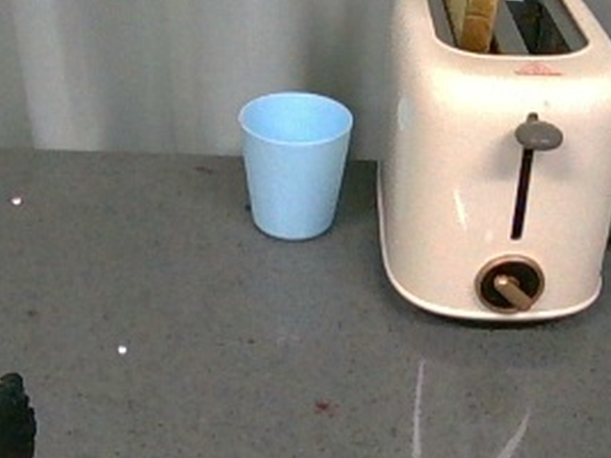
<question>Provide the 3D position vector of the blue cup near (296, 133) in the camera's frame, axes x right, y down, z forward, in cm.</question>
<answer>(-2.0, -5.9, 65.4)</answer>
